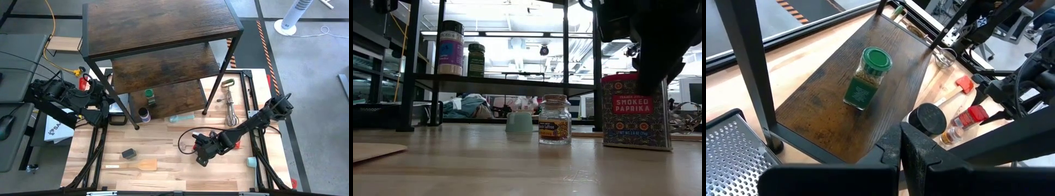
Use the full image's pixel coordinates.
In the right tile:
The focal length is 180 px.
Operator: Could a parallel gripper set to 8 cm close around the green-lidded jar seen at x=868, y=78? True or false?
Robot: true
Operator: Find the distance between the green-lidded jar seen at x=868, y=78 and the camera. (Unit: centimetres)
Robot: about 24.9 cm
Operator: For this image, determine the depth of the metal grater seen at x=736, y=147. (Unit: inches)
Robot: about 10.1 in
